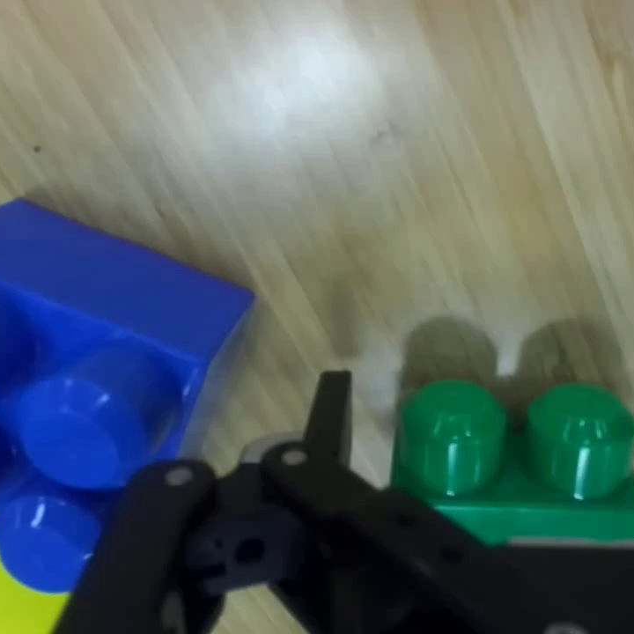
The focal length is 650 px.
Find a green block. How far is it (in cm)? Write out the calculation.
Position in the image: (549, 485)
Opposite edges: (393, 460), (629, 466)
Size in the image = √((629 - 393)² + (466 - 460)²) = 236 px
True size ≈ 5.6 cm
Depth = focal length · true size / size in the image = 650 · 5.6 / 236 = 15.4 cm
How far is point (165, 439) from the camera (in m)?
0.134
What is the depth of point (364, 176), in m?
0.153
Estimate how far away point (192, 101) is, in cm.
14.8
